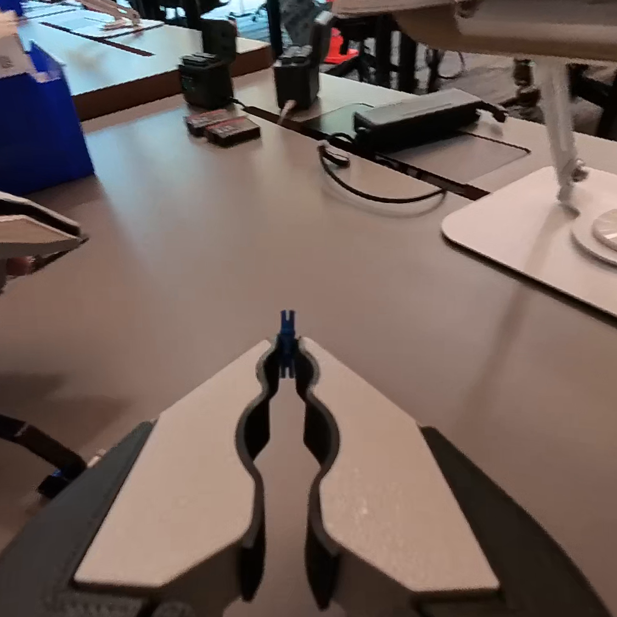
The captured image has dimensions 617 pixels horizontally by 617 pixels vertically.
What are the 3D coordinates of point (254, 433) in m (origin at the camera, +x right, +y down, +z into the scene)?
(-0.013, 0.030, 0.098)

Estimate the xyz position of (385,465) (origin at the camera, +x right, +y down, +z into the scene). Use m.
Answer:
(0.014, 0.031, 0.081)

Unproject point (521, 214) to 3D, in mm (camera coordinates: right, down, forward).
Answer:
(160, -66, 361)

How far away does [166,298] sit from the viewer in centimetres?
31.7

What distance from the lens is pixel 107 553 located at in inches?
2.41

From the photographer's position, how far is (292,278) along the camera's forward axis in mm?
325

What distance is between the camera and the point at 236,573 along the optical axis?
0.06 meters

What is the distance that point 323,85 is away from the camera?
0.71 metres

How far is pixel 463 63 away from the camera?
346.9 cm

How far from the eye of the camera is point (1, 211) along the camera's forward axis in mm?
229

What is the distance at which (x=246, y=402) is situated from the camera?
9.8 cm

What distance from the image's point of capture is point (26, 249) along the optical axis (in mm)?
221
